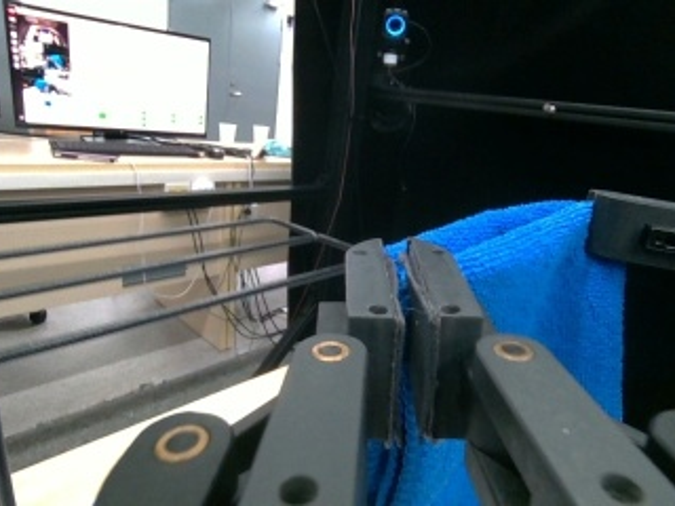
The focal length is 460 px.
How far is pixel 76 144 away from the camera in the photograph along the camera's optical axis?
1388 millimetres

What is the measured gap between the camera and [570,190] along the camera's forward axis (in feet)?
3.689

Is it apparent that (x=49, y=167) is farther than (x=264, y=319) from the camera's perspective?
No

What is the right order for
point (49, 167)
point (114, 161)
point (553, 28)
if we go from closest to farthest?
point (553, 28), point (49, 167), point (114, 161)

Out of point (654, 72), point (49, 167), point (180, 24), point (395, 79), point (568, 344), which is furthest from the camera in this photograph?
point (180, 24)

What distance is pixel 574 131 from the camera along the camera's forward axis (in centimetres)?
109.2

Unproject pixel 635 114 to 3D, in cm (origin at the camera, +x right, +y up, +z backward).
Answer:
(64.7, 30.0, -96.9)

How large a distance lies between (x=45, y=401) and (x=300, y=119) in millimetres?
1154

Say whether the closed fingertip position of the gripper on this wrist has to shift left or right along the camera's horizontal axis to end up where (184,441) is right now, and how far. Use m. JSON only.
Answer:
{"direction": "left", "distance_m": 0.031}

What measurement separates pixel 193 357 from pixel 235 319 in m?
0.205

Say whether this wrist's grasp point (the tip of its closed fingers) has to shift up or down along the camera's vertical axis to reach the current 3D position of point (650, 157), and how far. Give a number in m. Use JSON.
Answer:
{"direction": "up", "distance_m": 0.219}

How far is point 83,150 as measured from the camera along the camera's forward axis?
1.351 metres

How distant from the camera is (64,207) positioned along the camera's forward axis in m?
0.951

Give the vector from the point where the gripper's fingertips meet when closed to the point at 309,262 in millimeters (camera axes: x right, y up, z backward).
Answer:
(-108, -26, -1434)

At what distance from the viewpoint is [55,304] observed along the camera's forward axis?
1319 millimetres

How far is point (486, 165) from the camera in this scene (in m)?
1.286

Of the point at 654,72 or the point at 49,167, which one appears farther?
the point at 49,167

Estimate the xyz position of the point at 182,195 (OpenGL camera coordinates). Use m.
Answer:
(-0.385, 0.144, -1.142)

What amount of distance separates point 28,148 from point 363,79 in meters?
1.000

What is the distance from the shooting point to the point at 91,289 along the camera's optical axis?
1.378m

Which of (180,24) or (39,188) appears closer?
(39,188)

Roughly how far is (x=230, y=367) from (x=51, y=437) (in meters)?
0.585

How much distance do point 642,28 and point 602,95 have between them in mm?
150

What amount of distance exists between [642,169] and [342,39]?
877 millimetres

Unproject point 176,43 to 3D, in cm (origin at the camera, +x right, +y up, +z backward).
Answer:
(-56.1, 73.0, -159.0)

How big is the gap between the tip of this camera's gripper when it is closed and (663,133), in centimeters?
112.6

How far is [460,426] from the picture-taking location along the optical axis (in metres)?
0.080
